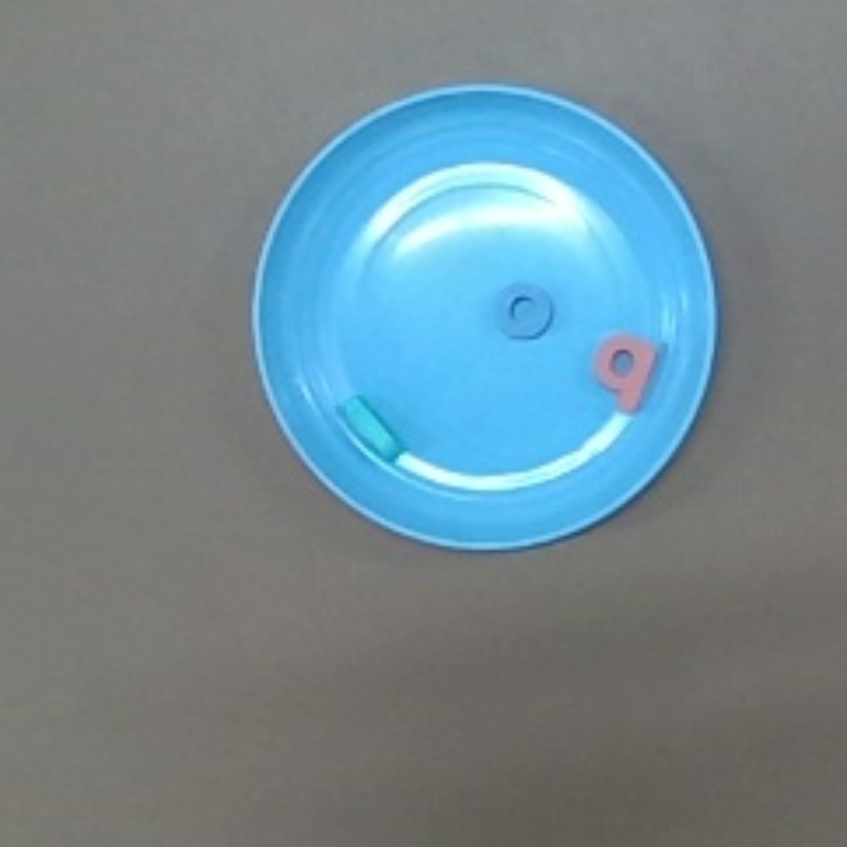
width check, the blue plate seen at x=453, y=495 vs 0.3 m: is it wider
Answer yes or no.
No.
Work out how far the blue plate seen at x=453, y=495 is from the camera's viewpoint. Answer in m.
0.598
